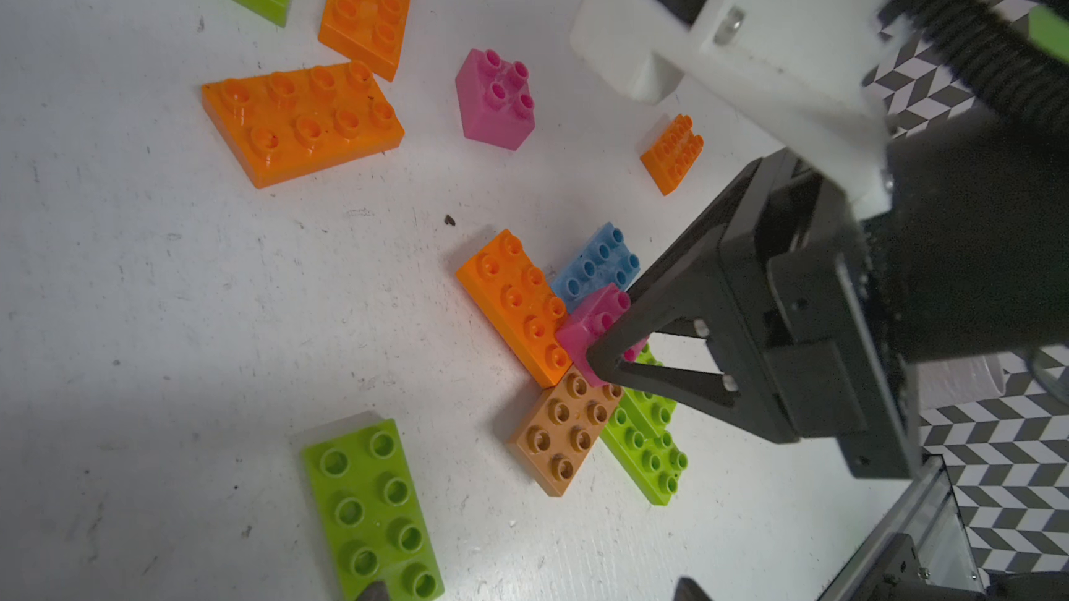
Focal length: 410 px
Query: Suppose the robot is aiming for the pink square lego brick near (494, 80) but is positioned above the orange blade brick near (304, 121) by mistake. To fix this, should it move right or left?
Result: right
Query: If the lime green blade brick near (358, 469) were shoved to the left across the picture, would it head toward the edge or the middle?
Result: the edge
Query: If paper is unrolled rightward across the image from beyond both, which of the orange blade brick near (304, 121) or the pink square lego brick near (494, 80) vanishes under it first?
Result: the orange blade brick
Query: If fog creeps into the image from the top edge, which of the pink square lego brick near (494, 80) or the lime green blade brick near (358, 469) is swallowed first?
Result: the pink square lego brick
